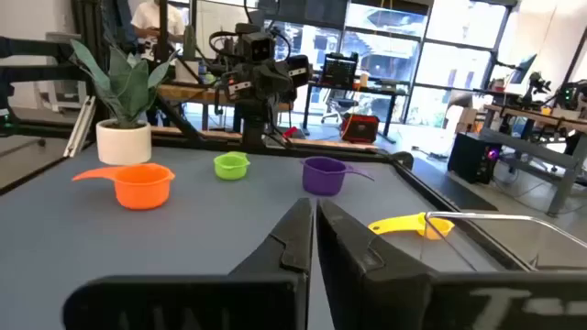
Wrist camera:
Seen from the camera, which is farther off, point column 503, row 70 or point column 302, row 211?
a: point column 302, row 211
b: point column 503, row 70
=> b
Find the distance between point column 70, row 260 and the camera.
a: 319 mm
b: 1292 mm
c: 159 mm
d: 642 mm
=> a
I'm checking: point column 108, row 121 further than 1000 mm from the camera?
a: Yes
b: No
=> b
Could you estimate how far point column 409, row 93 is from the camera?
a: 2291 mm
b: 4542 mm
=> b
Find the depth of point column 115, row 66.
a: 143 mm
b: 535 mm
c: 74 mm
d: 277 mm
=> b
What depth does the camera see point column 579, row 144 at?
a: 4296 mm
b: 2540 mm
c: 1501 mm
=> b
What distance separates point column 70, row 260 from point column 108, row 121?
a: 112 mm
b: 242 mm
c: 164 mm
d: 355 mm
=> d
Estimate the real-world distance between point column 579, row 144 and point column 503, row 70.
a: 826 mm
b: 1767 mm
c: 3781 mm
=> b
